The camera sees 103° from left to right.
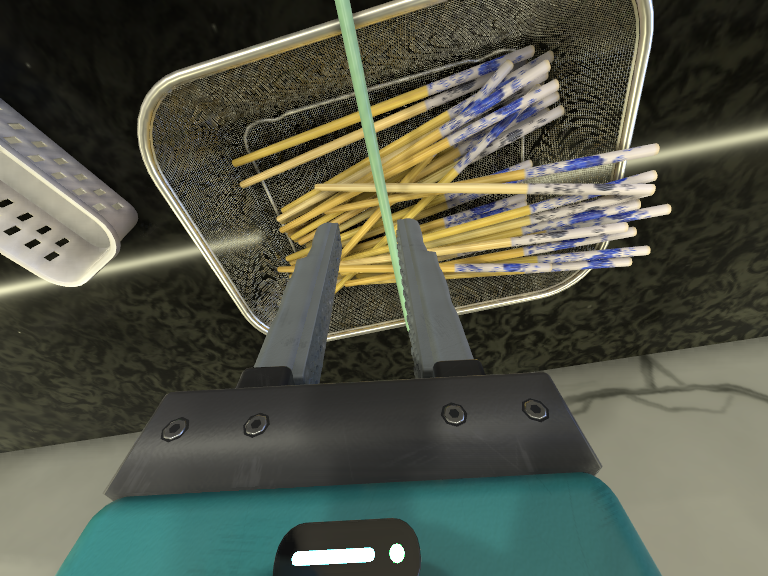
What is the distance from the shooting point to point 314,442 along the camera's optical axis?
0.054 meters

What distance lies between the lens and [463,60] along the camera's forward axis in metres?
0.244

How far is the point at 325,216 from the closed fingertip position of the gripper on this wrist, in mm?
147

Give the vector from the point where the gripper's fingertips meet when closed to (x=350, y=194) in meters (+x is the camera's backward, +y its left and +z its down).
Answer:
(-0.110, 0.022, -0.056)

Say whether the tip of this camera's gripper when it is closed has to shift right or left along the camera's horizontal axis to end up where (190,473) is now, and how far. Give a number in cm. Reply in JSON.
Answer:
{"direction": "left", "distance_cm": 2.4}

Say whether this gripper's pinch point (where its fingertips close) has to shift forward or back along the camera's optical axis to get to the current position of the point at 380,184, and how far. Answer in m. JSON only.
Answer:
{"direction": "forward", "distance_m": 0.051}

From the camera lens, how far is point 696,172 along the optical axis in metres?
0.310

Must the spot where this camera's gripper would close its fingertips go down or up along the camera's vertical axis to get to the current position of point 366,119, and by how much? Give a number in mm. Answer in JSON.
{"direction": "up", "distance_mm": 78}

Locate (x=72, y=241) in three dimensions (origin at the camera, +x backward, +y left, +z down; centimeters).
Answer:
(-31.8, 32.5, -4.9)

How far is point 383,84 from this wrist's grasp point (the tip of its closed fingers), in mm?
164

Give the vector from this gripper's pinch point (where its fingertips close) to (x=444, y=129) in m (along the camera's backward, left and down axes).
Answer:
(-0.077, -0.056, -0.097)

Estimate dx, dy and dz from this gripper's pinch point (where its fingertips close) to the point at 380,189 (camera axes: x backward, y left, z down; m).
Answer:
(-0.054, -0.006, -0.042)

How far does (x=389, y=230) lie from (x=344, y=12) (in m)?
0.129

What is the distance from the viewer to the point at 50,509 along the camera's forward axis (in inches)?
18.05

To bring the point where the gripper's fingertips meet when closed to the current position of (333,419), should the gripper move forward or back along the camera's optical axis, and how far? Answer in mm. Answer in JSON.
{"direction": "back", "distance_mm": 108}

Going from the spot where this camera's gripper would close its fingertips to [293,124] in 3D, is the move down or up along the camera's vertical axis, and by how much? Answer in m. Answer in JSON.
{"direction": "up", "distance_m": 0.118}

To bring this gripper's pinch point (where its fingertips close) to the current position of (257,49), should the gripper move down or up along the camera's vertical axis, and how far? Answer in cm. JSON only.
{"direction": "up", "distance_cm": 11.0}

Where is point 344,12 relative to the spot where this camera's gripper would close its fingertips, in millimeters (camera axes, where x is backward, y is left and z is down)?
(2, 13, -119)
